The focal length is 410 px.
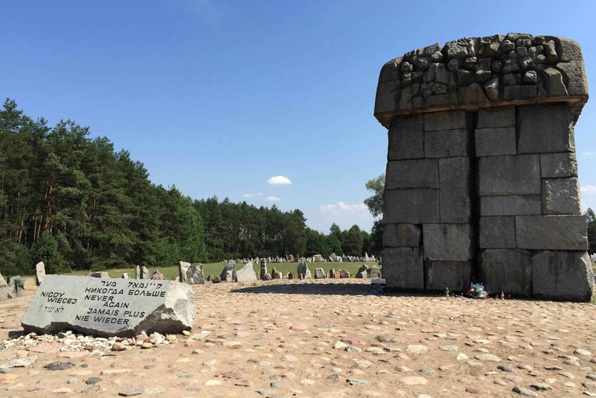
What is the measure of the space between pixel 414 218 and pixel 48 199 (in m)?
30.8

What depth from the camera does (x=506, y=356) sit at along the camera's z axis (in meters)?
4.09

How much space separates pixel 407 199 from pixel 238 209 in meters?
54.7

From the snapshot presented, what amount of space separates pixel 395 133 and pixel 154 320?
6937mm

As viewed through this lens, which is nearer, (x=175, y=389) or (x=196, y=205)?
(x=175, y=389)

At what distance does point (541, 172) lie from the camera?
8461 mm

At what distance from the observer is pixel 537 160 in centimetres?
854

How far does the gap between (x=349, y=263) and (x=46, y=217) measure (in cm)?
2310

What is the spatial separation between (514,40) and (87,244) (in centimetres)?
3504

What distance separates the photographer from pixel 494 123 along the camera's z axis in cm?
897

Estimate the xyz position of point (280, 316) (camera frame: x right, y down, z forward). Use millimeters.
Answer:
(-264, 1760, 6148)

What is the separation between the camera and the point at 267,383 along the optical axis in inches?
129

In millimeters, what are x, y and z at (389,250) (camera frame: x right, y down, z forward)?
(2095, 1176, 9398)

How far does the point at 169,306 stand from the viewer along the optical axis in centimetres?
481

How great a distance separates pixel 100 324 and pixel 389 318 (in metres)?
3.81

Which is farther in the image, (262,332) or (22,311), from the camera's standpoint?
(22,311)

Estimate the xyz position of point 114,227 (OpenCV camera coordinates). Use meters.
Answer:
(-16.36, 2.51, 36.56)

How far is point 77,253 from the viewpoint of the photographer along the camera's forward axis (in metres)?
32.4

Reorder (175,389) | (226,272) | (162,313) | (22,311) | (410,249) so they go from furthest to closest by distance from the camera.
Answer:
(226,272) → (410,249) → (22,311) → (162,313) → (175,389)

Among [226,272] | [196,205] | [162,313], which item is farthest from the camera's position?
[196,205]

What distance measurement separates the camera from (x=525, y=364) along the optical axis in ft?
12.5

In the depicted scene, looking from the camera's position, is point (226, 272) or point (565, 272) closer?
point (565, 272)

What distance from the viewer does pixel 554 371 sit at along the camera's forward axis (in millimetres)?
3643
